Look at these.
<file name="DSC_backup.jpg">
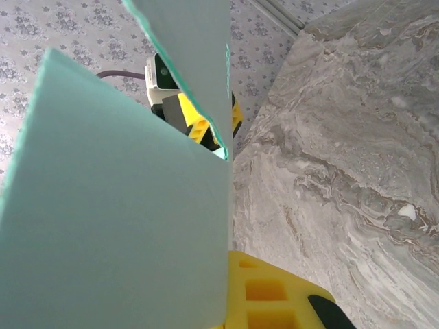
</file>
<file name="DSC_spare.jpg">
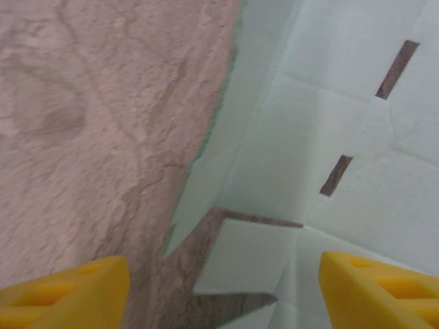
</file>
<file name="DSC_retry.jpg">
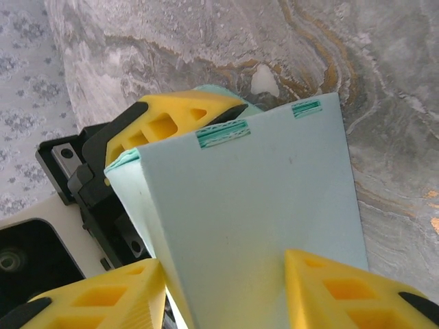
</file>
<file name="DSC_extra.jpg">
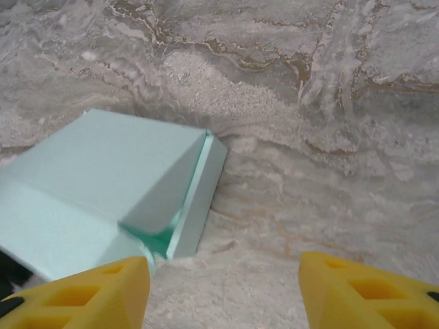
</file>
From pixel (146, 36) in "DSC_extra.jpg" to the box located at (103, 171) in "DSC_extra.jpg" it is 8.6 inches.
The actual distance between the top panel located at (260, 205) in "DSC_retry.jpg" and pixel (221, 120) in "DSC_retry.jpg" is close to 1.4 inches.
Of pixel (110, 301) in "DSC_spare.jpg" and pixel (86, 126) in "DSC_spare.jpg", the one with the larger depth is pixel (86, 126) in "DSC_spare.jpg".
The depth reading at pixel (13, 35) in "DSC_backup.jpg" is 21.0 inches.
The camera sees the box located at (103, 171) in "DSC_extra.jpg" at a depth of 7.5 inches.
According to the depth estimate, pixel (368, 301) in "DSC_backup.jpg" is 12.8 inches from the camera.
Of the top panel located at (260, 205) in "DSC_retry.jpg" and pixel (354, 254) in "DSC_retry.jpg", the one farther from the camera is pixel (354, 254) in "DSC_retry.jpg".
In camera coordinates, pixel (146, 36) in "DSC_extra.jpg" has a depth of 13.1 inches.
